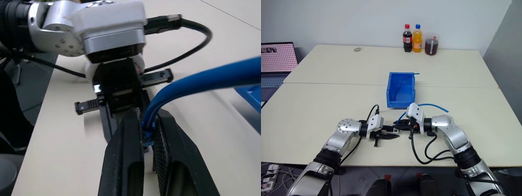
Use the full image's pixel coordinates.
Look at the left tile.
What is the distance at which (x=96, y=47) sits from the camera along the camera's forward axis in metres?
0.10

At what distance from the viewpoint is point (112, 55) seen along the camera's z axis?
12.1 centimetres

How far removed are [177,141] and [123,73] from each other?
0.307 feet

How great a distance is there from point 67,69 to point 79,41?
0.486 ft

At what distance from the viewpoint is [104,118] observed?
147mm

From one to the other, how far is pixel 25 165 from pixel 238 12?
0.47 m

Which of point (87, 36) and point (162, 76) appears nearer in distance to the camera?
point (87, 36)

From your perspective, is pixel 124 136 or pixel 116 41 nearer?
pixel 124 136

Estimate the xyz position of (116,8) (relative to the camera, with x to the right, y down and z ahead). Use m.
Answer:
(-0.007, -0.055, 0.098)

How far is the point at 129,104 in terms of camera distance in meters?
0.16

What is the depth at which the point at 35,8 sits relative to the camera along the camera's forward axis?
0.18 m

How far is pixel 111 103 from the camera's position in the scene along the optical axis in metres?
0.15

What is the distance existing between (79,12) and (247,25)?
34.2 cm

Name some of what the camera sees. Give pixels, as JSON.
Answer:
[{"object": "blue cable", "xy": [195, 80]}]

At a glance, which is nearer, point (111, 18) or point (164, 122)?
point (164, 122)

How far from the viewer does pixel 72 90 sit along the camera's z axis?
0.769 ft

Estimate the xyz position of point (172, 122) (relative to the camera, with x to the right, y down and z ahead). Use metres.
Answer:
(0.020, 0.011, 0.076)

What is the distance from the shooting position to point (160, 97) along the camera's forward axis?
6.3 centimetres
